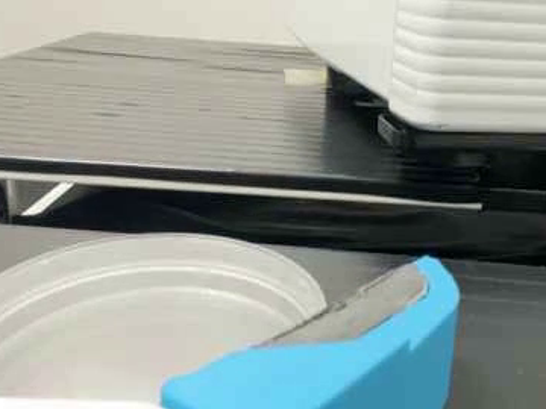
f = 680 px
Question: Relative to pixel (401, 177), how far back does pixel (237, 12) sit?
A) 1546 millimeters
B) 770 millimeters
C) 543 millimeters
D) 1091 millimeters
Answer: C) 543 millimeters

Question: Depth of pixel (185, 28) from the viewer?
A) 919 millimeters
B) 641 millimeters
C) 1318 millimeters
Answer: A) 919 millimeters

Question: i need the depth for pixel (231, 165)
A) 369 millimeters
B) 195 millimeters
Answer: A) 369 millimeters

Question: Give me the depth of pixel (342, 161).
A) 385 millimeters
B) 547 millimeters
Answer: A) 385 millimeters

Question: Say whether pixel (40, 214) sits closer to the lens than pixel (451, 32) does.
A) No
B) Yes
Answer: A) No

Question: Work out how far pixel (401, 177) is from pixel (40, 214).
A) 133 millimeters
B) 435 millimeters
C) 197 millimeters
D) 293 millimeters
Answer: B) 435 millimeters

